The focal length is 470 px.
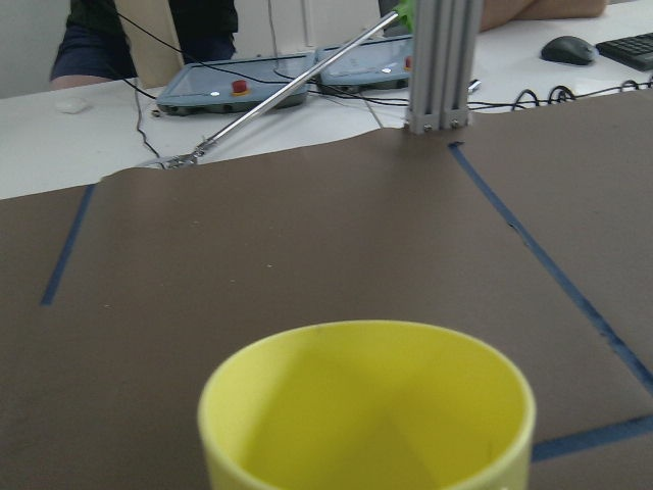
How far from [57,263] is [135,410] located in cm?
19.4

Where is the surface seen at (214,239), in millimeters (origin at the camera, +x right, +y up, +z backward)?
(-102, 8, -434)

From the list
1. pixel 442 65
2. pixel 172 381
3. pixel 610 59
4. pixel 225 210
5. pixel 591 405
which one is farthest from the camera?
pixel 610 59

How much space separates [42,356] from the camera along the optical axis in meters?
0.343

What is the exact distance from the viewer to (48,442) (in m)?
0.289

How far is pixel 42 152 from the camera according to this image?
0.769 m

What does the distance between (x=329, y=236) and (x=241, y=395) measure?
0.316 m

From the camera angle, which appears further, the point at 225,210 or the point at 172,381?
the point at 225,210

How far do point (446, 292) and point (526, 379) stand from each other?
8.6 centimetres

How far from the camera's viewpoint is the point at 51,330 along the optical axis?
1.190ft

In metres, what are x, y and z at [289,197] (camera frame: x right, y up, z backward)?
(-0.038, 0.050, -0.476)

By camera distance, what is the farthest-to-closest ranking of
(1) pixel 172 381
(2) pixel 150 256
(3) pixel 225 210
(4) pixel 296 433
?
(3) pixel 225 210 > (2) pixel 150 256 > (1) pixel 172 381 > (4) pixel 296 433

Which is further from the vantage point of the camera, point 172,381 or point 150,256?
point 150,256

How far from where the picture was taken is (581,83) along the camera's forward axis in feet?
2.800

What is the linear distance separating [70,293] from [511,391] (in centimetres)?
38.6

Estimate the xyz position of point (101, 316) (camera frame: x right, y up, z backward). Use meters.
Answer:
(-0.175, -0.054, -0.369)

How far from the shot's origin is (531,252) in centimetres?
38.3

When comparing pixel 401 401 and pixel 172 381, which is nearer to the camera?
pixel 401 401

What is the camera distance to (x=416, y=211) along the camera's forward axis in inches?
17.28

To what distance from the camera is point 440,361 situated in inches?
4.59

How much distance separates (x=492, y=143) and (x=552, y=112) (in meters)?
0.109

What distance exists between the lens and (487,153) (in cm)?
50.9
